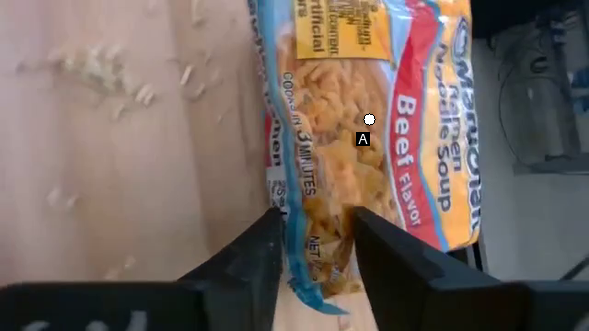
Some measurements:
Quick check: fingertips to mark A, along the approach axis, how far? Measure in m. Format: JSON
{"value_m": 0.007}

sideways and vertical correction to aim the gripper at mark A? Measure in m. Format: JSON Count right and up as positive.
{"right_m": 0.016, "up_m": 0.035}

